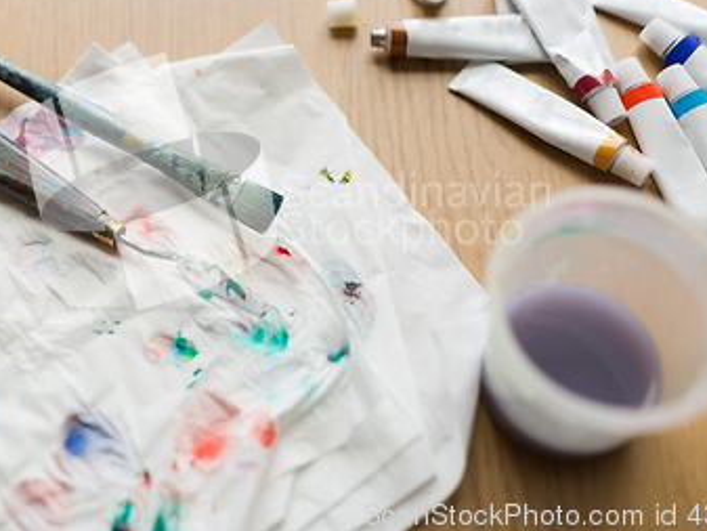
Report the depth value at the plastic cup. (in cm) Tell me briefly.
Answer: The plastic cup is at a depth of 25.2 centimeters.
